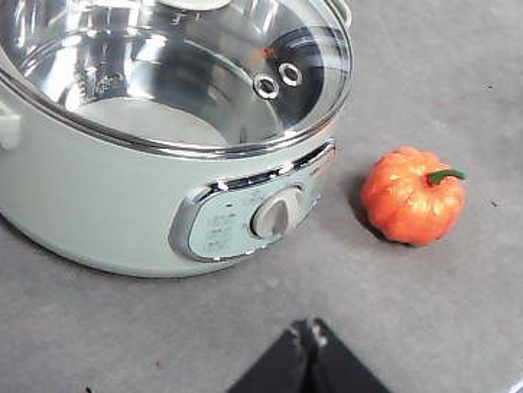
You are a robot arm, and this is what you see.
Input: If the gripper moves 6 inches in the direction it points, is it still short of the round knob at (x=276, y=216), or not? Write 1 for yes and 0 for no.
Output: 1
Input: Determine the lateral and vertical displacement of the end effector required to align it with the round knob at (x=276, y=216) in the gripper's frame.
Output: 0.7 inches left / 2.8 inches down
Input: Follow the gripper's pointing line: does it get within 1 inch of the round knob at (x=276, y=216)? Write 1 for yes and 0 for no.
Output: 0
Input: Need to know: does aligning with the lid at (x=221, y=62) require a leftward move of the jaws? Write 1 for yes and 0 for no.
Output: 1
